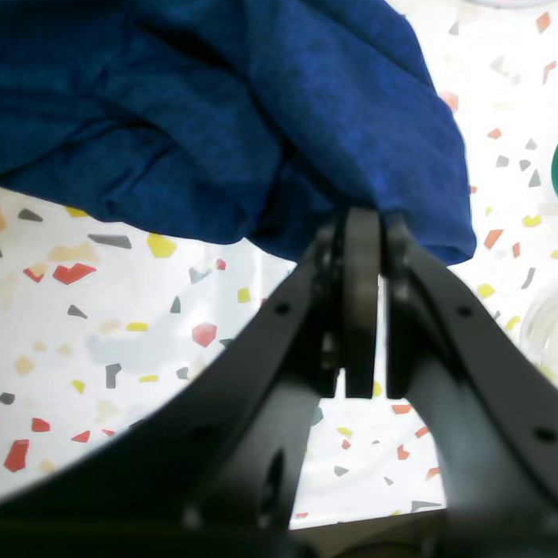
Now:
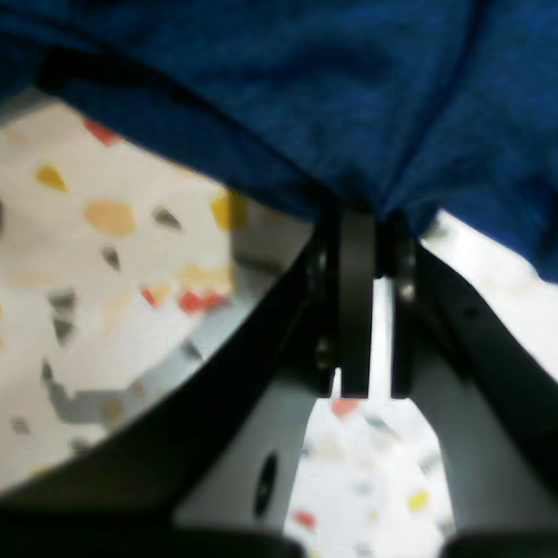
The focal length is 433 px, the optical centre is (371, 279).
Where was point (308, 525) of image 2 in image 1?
hidden
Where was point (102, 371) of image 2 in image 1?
[16, 344]
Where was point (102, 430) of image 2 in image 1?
[27, 387]
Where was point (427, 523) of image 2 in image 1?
hidden
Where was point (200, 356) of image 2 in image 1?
[87, 321]
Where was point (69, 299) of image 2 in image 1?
out of view
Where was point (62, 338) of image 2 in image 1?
out of view
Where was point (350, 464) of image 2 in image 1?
hidden
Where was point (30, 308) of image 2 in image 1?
out of view
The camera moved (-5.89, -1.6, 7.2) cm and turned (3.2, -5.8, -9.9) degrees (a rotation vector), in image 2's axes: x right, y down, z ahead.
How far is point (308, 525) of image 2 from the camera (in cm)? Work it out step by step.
In image 1: hidden, so can't triangulate
Depth ≈ 17.9 cm
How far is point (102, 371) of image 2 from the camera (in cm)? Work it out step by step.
In image 1: (16, 344)
Lens distortion: small
Corrected for the turn = (16, 344) rotated by (-3.2, 5.8, 9.9) degrees = (75, 309)
Shift in y = 309 - 371 = -62 px
Pixels from centre = 309 - 279 = 30 px
Depth = (focal length * move down - pixels from centre * move ahead) / shift = (433 * (-1.6) - 30 * 7.2) / (-62) = (-692.8 - 216) / (-62) = -908.8 / (-62) = 14.7 cm
